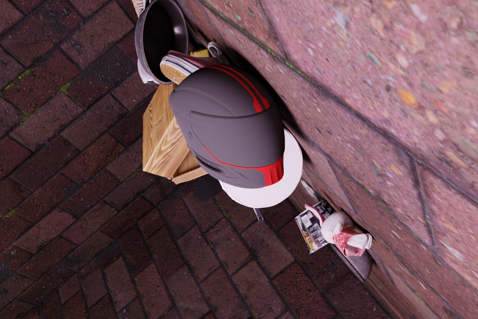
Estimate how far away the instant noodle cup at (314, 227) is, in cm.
119.7
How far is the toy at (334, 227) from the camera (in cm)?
100.3
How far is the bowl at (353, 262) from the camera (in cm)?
125.2
